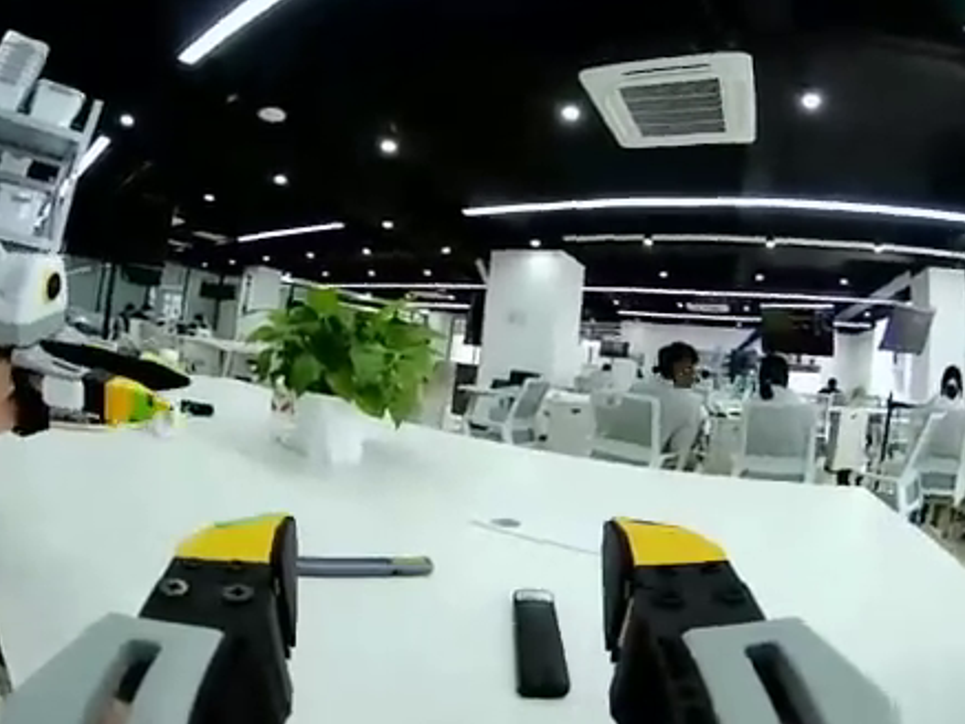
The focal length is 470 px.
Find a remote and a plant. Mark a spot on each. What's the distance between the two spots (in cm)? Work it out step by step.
Remote: at (539, 643), depth: about 28.5 cm
Plant: at (338, 363), depth: about 81.0 cm
Gap in the image plane: about 30.5 cm
Depth gap = 81.0 - 28.5 = 52.5 cm
Total distance = sqrt(gap in the image plane^2 + depth gap^2) = sqrt(30.5^2 + 52.5^2) = 60.7 cm
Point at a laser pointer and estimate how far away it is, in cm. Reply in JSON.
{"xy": [361, 566], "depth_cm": 40.1}
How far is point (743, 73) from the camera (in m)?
1.78
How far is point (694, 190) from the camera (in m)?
3.92
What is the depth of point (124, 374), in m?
0.31
